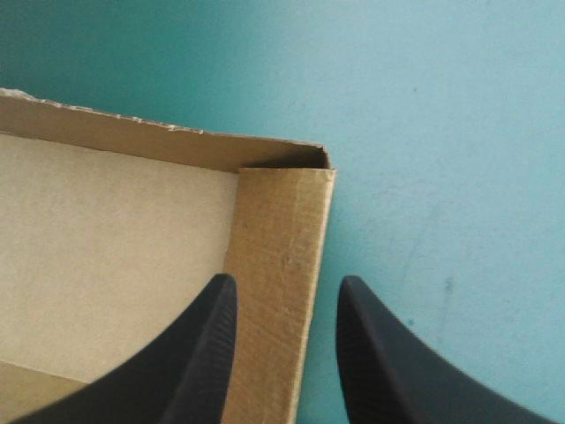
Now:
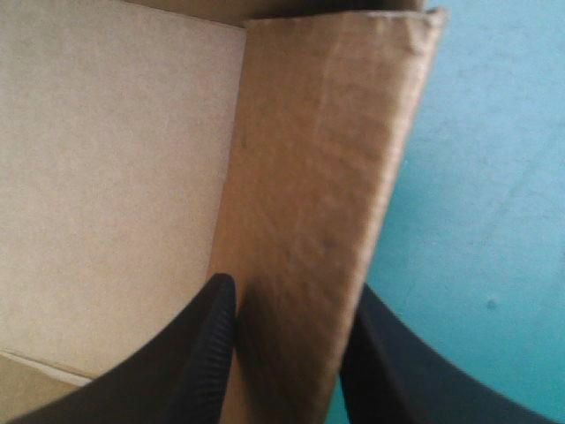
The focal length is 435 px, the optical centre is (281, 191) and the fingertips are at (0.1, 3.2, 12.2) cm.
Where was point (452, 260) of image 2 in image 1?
[385, 297]
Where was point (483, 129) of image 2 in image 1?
[389, 223]
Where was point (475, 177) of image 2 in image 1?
[389, 248]
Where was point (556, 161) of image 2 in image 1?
[429, 237]
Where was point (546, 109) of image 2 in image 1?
[418, 211]
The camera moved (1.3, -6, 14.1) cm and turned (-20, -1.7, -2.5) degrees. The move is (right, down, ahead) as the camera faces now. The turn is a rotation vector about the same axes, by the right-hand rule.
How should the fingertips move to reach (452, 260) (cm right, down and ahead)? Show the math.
In image 1: (385, 297)
Lens distortion: small
Without the rotation = (385, 297) rotated by (20, 1.7, 2.5) degrees = (395, 148)
Shift in y = 148 - 260 = -112 px
Pixels from centre = 148 - 191 = -43 px
Depth = (focal length × move down - pixels from centre × move ahead) / shift = (435 × (-6) - (-43) × 14.1) / (-112) = (-2610 - (-606.3)) / (-112) = -2003.7 / (-112) = 17.9 cm
Right of the camera = (x - centre x) × depth / focal length = (452 - 281) × 17.9 / 435 = 7.0 cm
Down from the camera = (y - centre y) × depth / focal length = (260 - 191) × 17.9 / 435 = 2.8 cm
Offset = (right, down, depth) - fingertips = (7.0, 2.8, 17.9) - (0.1, 3.2, 12.2) = (6.9, -0.4, 5.7) cm
Between the fingers? no
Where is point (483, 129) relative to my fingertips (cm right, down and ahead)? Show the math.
In image 1: (389, 223)
Lens distortion: small
Without the rotation = (389, 223) rotated by (20, 1.7, 2.5) degrees = (409, 73)
Shift in x = 409 - 483 = -74 px
Pixels from centre = 409 - 281 = 128 px
Depth = (focal length × move right - pixels from centre × move ahead) / shift = (435 × 1.3 - 128 × 14.1) / (-74) = (565.5 - 1804.8) / (-74) = -1239.3 / (-74) = 16.7 cm
Right of the camera = (x - centre x) × depth / focal length = (483 - 281) × 16.7 / 435 = 7.8 cm
Down from the camera = (y - centre y) × depth / focal length = (129 - 191) × 16.7 / 435 = -2.4 cm
Offset = (right, down, depth) - fingertips = (7.8, -2.4, 16.7) - (0.1, 3.2, 12.2) = (7.7, -5.6, 4.5) cm
Between the fingers? no
